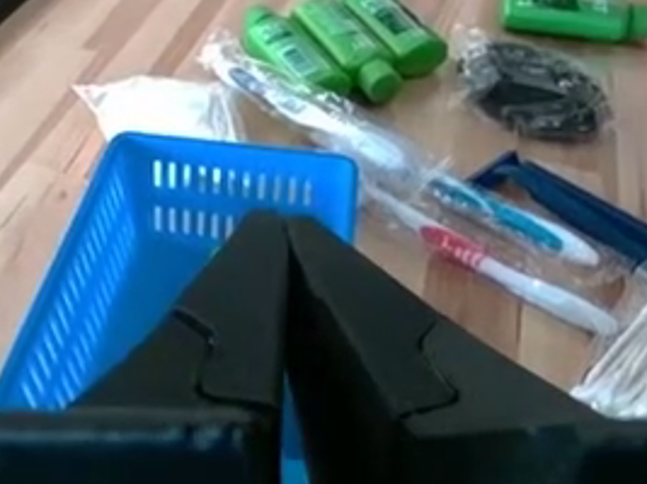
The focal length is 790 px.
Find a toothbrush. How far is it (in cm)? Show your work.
Position in the image: (451, 243)
Opposite edges: (384, 208), (615, 332)
Size in pixels = √((615 - 384)² + (332 - 208)²) = 262 px
True size ≈ 11.5 cm
Depth = focal length · true size / size in pixels = 790 · 11.5 / 262 = 34.7 cm
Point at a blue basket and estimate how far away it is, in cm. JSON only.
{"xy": [175, 189], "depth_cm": 37.3}
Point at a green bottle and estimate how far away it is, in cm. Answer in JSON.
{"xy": [418, 49], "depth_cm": 49.1}
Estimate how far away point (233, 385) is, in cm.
6.1
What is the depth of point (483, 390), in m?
0.060
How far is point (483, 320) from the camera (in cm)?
35.1
